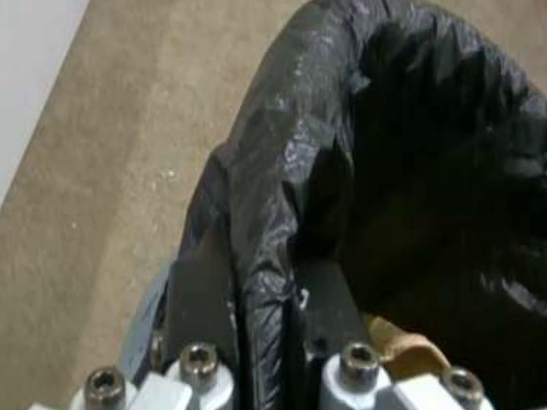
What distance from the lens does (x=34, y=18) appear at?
0.565 m

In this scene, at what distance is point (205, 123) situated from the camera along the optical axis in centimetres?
77.2

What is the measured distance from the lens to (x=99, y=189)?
63.7 centimetres

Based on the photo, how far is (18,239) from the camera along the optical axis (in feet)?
1.831

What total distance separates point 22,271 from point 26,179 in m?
0.109

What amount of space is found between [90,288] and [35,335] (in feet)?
0.260

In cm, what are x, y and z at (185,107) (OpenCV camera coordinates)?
(-14.5, -11.9, 77.3)

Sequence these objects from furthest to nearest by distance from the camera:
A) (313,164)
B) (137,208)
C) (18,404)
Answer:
1. (137,208)
2. (18,404)
3. (313,164)

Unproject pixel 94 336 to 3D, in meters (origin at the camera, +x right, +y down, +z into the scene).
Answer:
(-0.214, 0.118, 0.536)

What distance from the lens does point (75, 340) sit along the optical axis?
52.5 centimetres

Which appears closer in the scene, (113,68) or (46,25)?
(46,25)

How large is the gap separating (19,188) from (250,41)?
485 mm

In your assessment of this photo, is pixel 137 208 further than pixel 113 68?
No

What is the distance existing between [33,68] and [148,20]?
292 millimetres

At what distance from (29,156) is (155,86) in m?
0.231

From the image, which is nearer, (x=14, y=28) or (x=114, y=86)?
(x=14, y=28)

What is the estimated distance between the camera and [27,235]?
0.565 m

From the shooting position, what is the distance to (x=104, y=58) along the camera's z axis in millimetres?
761

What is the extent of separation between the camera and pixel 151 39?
824 millimetres

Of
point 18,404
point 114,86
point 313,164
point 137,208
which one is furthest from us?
point 114,86

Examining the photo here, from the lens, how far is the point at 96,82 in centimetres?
73.1

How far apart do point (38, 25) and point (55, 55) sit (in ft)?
0.277

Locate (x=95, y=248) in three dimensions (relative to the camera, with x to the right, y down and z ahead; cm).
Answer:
(-23.3, 4.2, 59.2)
